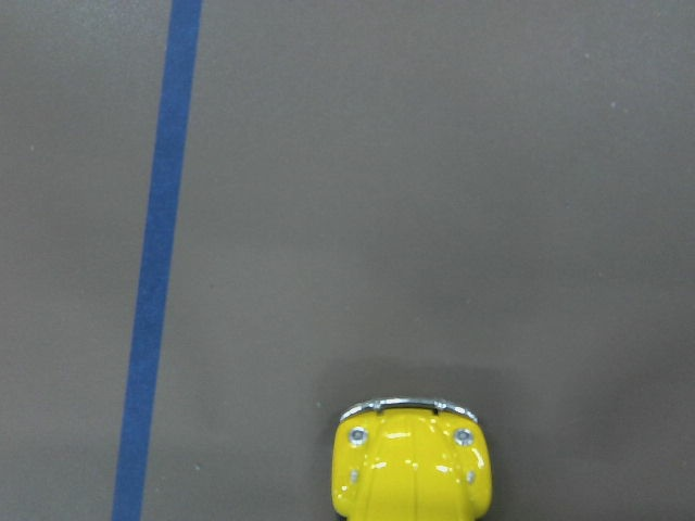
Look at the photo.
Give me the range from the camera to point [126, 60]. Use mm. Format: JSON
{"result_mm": 166}

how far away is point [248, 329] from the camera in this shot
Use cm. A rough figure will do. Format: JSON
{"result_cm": 17}

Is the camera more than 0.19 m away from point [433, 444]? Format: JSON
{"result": false}

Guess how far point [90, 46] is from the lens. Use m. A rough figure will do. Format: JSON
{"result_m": 0.17}

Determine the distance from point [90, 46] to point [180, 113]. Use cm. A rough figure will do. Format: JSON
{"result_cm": 4}

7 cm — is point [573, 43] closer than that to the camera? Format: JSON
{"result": false}

